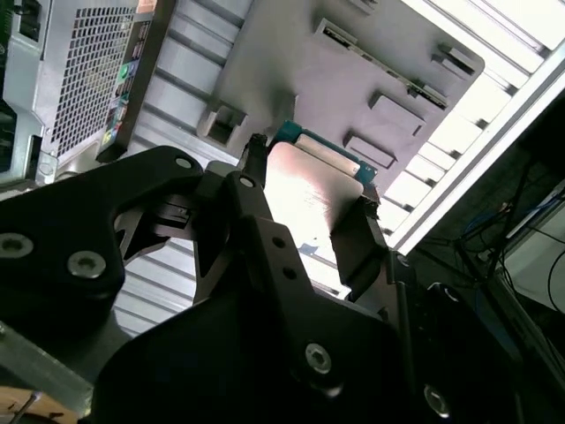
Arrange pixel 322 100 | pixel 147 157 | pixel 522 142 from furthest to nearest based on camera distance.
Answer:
pixel 522 142, pixel 322 100, pixel 147 157

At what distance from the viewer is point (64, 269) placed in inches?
2.38

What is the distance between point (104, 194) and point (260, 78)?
29.3 centimetres

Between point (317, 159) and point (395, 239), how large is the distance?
1.102 feet

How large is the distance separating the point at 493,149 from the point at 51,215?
0.418 metres

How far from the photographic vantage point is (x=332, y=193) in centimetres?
15.1

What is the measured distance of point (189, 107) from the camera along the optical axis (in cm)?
36.8

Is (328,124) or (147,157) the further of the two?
(328,124)

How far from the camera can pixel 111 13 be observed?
238mm

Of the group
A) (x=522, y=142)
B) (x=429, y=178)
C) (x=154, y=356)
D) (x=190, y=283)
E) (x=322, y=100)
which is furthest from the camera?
(x=522, y=142)

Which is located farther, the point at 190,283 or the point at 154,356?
the point at 190,283

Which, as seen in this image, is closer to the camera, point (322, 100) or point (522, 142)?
point (322, 100)

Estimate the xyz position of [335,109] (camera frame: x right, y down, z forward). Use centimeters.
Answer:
(5.6, -10.3, 35.6)

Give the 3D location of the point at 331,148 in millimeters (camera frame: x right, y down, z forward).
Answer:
(20, -25, 141)

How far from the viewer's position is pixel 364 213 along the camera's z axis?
0.147m

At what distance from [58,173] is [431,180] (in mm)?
371

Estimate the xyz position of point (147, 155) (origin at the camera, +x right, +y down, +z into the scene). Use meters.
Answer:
(-0.038, -0.016, 0.101)

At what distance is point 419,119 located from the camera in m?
0.346

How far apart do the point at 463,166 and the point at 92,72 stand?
0.371 meters

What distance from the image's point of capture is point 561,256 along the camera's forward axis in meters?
1.296

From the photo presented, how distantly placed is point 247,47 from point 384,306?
30.2 centimetres

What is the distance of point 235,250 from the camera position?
0.090 metres

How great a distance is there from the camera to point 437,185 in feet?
1.322
